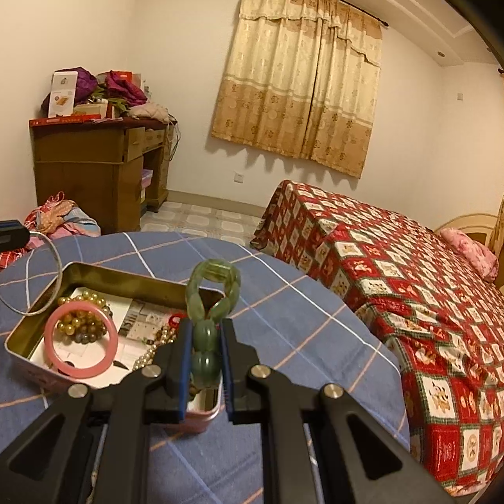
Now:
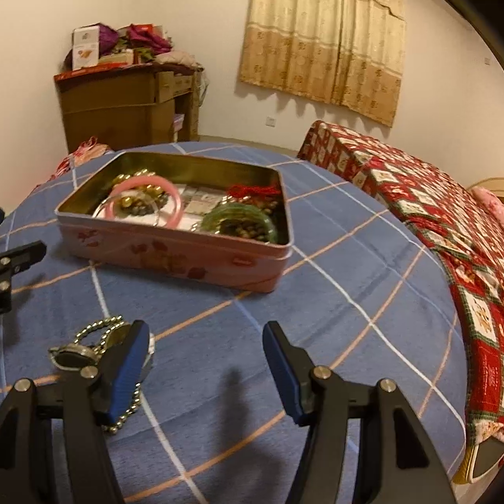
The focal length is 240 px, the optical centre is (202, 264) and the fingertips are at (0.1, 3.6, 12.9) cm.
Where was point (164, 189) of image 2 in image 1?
[103, 320]
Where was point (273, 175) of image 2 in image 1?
[218, 298]
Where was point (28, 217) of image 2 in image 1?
out of view
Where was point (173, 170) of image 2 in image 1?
[120, 280]
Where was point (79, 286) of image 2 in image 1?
[34, 413]
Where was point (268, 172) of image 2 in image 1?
[213, 295]
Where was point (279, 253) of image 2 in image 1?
[205, 415]
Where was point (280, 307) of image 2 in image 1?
[210, 446]
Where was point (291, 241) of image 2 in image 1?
[219, 402]
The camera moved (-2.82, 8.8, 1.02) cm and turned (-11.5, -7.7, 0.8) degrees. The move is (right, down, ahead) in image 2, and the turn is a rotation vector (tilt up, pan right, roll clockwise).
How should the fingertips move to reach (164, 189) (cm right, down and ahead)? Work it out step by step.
In image 1: (103, 320)
Lens distortion: too large to triangulate
Depth ≈ 24.0 cm
Right of the camera ≈ -3.9 cm
Down from the camera ≈ -7.9 cm
Offset = (right, down, depth) - fingertips = (-3.9, -7.9, 24.0) - (0.1, 3.6, 12.9) = (-4.0, -11.5, 11.1) cm
Between the fingers? no
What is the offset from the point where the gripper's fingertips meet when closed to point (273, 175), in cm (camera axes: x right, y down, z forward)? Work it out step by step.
In image 1: (218, 298)
Lens distortion: too large to triangulate
Depth ≈ 26.2 cm
Right of the camera ≈ 8.5 cm
Down from the camera ≈ -10.6 cm
Offset = (right, down, depth) - fingertips = (8.5, -10.6, 26.2) - (0.1, 3.6, 12.9) = (8.4, -14.2, 13.3) cm
Between the fingers? no
